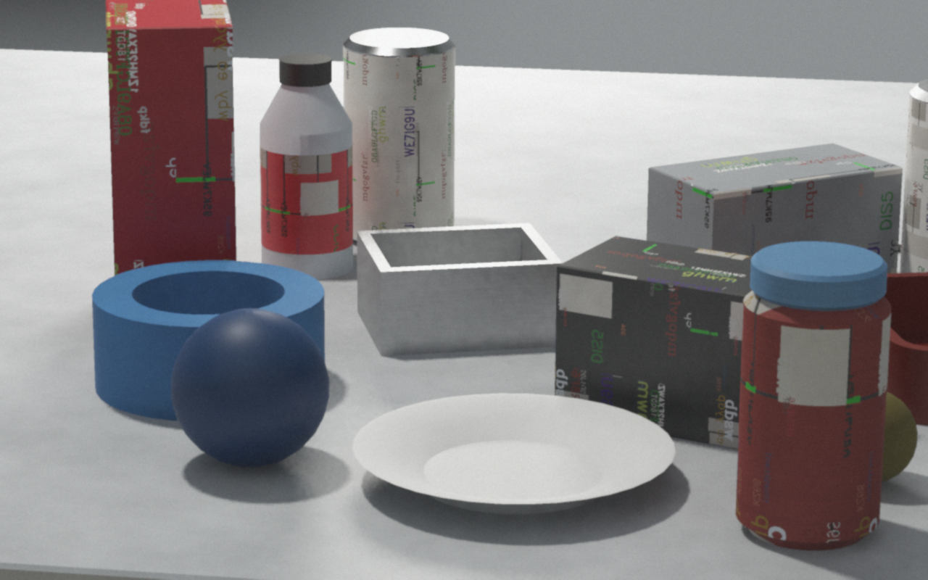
From the camera, the bottle at <307, 172> is more distant than the plate at <513, 451> by 0.9 feet.
Comparing the tray at <457, 291> with the point at <716, 570>, the object at greater depth is the tray at <457, 291>.
Seen from the camera, the box at <171, 131> lies at a depth of 4.6 feet.
From where the picture was taken, the point at <396, 263> is about 4.8 feet away.
The camera sees the point at <347, 230> at a depth of 5.0 feet.
